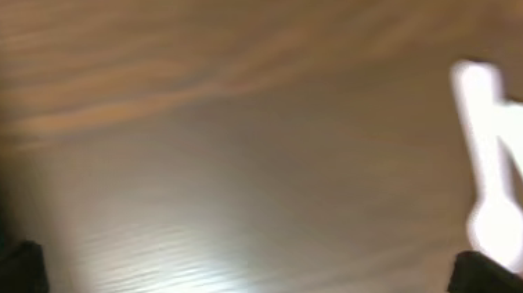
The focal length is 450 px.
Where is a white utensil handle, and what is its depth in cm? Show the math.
Location: (476, 83)
Edges: (473, 62), (496, 198)
Span in pixels = √((496 − 473)² + (198 − 62)²) = 138 px
True span ≈ 10.7 cm
Depth = focal length × true span ÷ span in pixels = 450 × 10.7 ÷ 138 = 34.9 cm
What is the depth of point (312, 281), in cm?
35.3
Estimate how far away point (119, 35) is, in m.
0.351
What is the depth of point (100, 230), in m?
0.358
